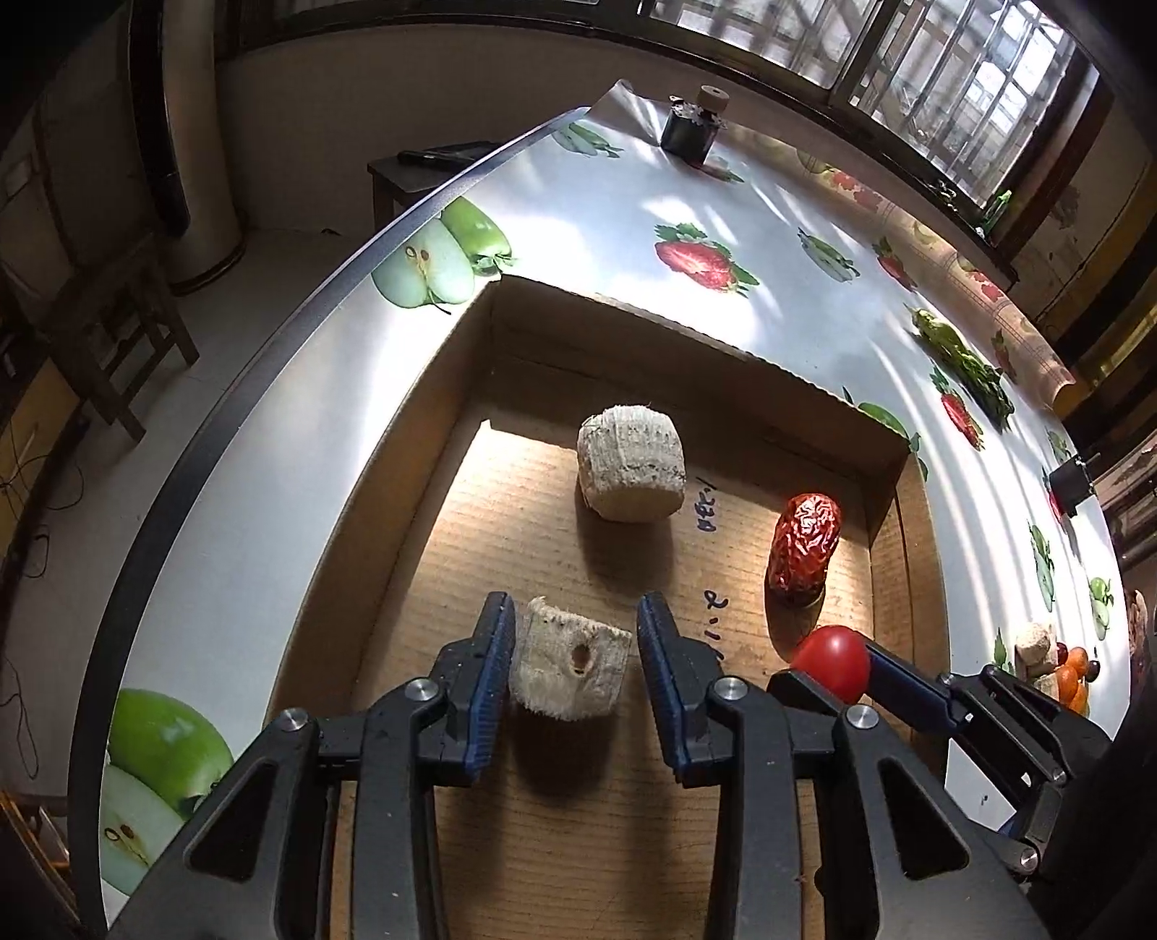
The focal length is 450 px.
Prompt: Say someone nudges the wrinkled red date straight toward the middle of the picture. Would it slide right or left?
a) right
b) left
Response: b

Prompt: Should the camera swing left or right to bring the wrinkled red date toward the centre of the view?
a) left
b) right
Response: b

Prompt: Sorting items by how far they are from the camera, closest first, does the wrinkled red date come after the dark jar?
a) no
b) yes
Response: a

